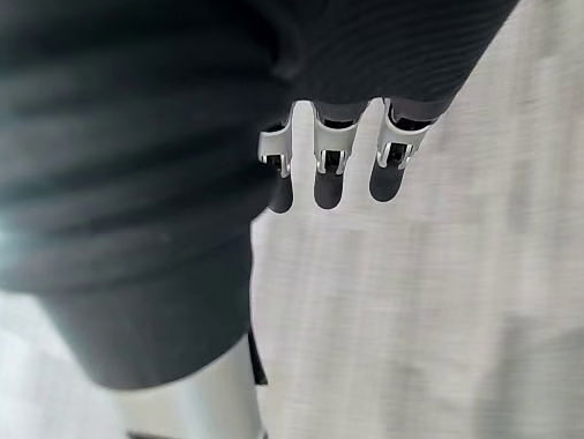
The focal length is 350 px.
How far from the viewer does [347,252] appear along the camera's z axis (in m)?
0.603

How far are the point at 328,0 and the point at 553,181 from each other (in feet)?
1.861

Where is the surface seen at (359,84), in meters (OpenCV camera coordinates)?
(0.016, -0.032, 0.084)

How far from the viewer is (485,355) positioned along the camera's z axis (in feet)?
1.607

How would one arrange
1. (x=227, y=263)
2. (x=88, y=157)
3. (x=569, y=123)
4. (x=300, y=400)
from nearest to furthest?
(x=88, y=157), (x=227, y=263), (x=569, y=123), (x=300, y=400)

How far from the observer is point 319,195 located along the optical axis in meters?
0.192

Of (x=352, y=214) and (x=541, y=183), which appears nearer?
(x=541, y=183)

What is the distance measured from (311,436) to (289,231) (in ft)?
1.162

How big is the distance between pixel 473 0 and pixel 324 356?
0.594 metres

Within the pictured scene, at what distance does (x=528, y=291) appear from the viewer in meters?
0.481

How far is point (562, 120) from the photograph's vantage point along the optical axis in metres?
0.500

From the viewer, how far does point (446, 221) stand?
1.781ft

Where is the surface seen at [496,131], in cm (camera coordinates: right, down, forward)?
(31.8, -13.6, 53.5)

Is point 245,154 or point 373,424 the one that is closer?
point 245,154

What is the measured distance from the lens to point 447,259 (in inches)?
20.97

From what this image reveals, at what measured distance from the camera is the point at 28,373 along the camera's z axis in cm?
95.8

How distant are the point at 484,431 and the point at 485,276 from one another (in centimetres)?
21.7

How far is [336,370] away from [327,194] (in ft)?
1.558

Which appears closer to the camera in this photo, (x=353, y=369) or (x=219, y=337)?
(x=219, y=337)

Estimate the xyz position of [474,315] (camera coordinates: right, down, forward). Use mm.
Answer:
(271, 144, 504)

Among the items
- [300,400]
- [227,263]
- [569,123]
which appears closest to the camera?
[227,263]

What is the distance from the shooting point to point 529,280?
0.483 m

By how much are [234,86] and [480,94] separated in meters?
0.618
